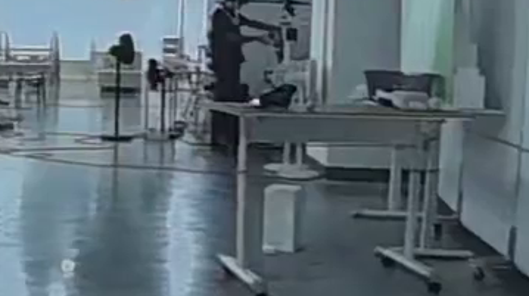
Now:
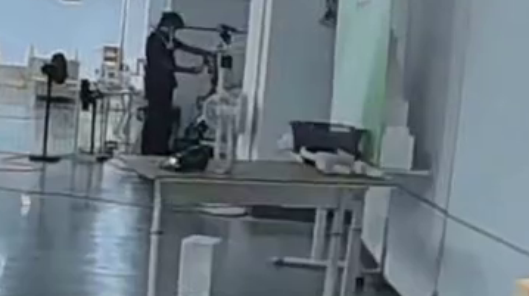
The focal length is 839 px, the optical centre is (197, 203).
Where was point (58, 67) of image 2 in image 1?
[125, 48]
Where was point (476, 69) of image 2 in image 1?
out of view
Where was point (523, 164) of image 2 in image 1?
out of view
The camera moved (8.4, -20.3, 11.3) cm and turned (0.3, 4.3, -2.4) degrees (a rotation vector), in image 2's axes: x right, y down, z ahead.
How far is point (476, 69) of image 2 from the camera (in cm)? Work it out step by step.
Match in image 1: out of view, so can't triangulate
Estimated depth ≈ 328.3 cm
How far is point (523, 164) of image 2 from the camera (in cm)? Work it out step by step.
Match in image 1: out of view, so can't triangulate
Estimated depth ≈ 283.9 cm
